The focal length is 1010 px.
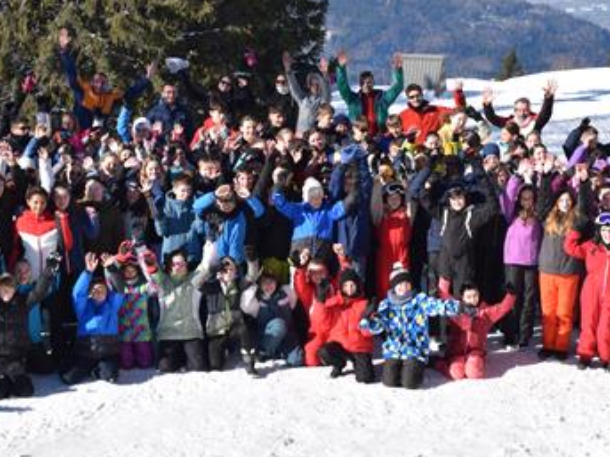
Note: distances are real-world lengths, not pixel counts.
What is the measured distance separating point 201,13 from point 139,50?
5.20ft

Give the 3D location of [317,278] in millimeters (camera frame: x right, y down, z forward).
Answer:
(105, 423, 8659)

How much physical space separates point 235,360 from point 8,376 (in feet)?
6.42

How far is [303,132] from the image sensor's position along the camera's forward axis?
11804mm

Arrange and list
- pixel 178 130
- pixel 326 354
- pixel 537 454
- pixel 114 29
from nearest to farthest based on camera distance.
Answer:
pixel 537 454 < pixel 326 354 < pixel 178 130 < pixel 114 29

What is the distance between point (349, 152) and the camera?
963 centimetres

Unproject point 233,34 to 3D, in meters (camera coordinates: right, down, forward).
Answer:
(-1.56, -4.25, 21.95)

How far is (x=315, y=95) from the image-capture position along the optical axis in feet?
43.1

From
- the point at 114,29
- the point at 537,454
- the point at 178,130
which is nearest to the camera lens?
the point at 537,454

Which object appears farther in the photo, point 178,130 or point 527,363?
point 178,130

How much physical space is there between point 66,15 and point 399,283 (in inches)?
594

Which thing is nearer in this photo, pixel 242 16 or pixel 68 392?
pixel 68 392

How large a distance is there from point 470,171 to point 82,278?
3798mm

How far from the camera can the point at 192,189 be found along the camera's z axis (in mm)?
9235

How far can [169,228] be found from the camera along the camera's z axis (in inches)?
360

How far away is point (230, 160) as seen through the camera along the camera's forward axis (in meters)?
10.6

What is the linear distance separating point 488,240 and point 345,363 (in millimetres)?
1737

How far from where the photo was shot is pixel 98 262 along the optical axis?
8.78 meters

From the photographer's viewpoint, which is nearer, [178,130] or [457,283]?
[457,283]

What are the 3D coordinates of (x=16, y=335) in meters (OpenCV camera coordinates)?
(-2.35, 0.87, 8.25)

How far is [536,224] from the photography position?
8.97 m

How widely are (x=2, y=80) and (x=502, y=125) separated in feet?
44.7

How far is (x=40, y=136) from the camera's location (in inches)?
417
